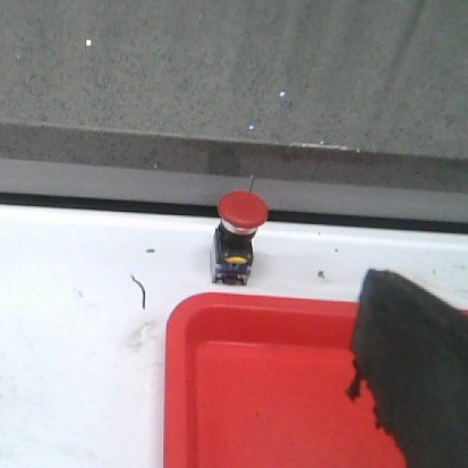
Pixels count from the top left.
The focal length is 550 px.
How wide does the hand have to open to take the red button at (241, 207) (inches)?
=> 1.5 inches
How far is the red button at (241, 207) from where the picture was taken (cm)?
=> 43.0 centimetres
